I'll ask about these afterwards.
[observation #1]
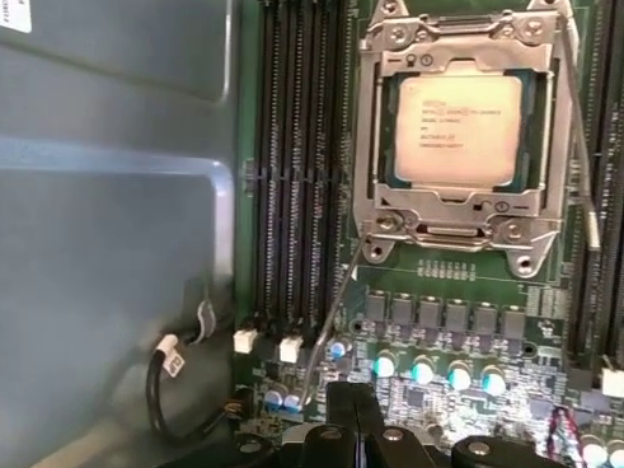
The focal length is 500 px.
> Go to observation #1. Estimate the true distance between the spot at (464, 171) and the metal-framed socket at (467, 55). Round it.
around 4 cm
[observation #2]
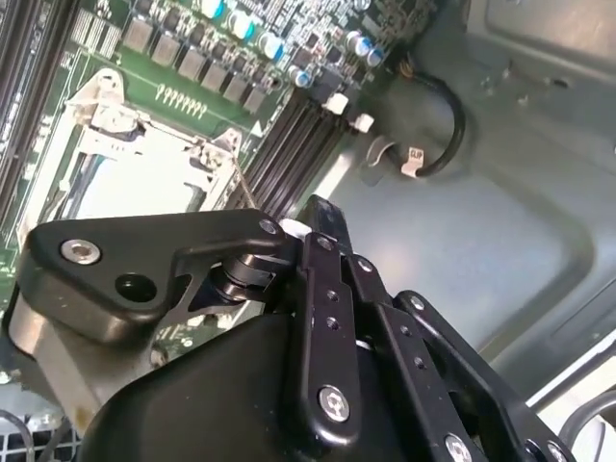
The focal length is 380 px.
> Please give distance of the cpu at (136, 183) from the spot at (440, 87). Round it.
around 14 cm
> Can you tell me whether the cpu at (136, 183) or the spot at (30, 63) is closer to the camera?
the spot at (30, 63)
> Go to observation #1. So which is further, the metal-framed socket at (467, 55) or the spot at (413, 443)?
the metal-framed socket at (467, 55)
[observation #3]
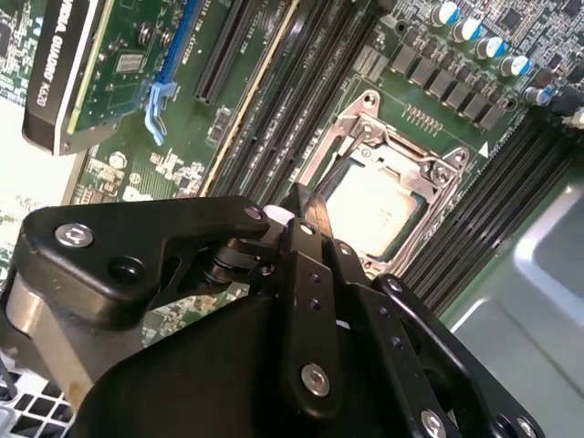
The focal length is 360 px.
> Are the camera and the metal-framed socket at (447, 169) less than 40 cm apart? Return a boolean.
true
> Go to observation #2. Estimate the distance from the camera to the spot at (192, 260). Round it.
around 9 cm
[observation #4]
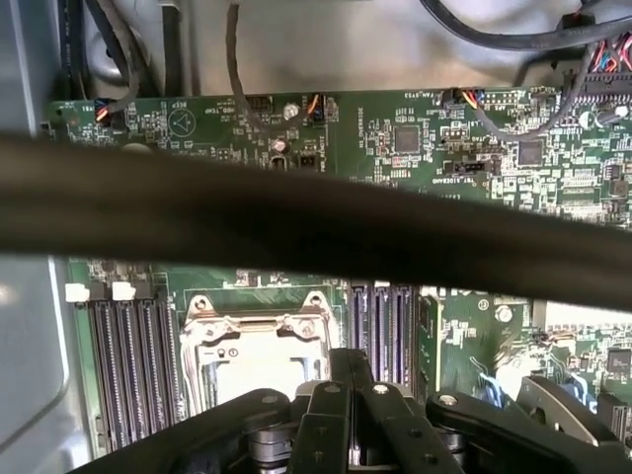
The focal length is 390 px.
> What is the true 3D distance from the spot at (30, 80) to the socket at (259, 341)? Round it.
around 15 cm
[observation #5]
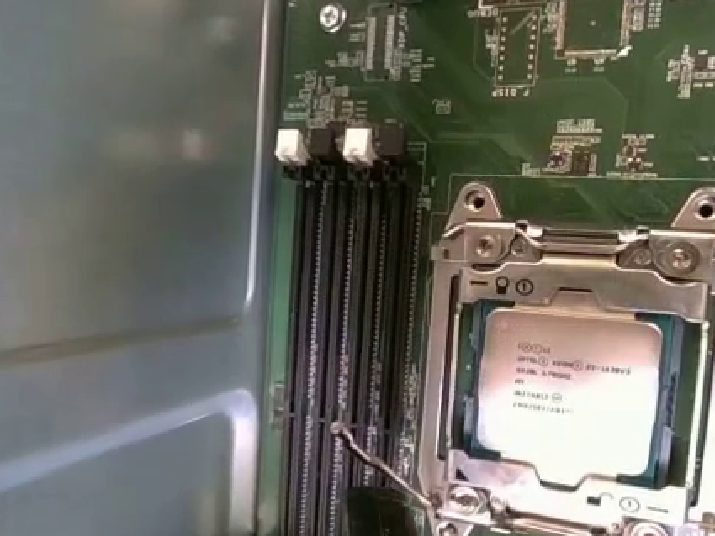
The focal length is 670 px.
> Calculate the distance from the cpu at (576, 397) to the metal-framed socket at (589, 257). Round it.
around 3 cm
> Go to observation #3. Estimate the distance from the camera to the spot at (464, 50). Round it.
around 16 cm
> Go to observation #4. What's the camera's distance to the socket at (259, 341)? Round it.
around 18 cm
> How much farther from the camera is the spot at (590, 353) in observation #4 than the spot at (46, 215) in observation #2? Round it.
3 cm
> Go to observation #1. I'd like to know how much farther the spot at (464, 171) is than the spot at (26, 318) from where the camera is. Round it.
around 5 cm
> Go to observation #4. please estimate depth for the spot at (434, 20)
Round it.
around 18 cm
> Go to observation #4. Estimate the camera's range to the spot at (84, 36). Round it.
around 18 cm
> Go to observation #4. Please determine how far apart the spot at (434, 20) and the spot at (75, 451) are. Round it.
around 27 cm
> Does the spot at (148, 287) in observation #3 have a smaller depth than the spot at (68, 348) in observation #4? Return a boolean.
true
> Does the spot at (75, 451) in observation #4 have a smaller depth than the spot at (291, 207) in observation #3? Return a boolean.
false
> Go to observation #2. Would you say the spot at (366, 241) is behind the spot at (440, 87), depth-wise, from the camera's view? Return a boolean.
true
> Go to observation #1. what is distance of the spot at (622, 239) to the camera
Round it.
around 17 cm
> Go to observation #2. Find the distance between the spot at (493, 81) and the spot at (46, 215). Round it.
around 20 cm
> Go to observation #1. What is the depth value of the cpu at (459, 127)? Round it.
around 18 cm
